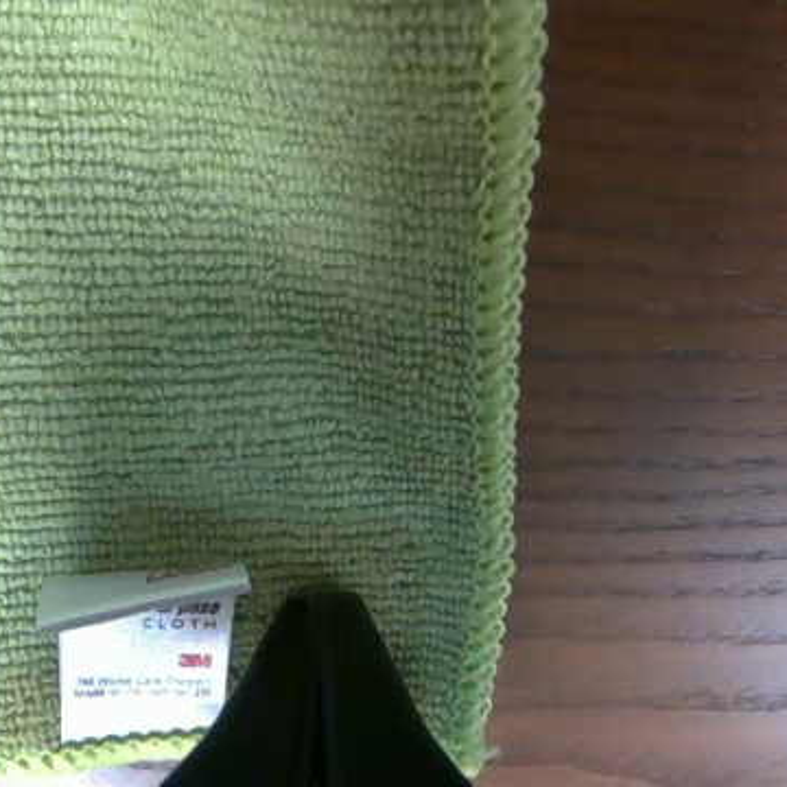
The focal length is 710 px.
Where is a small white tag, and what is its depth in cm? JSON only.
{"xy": [143, 663], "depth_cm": 8.9}
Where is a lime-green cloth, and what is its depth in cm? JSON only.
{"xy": [71, 269], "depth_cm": 7.8}
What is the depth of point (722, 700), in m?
0.113
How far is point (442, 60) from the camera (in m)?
0.077
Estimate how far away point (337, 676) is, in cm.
7.2
